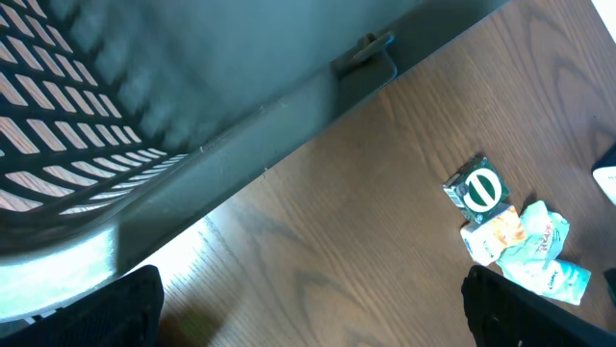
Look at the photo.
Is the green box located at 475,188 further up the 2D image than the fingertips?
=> Yes.
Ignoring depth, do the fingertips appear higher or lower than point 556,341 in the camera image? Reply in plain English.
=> In the camera image, the fingertips appear higher than point 556,341.
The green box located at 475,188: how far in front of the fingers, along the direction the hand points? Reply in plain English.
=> Still 280 millimeters.
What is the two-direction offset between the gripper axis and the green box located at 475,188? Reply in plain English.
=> Go 212 millimeters right and 119 millimeters down.
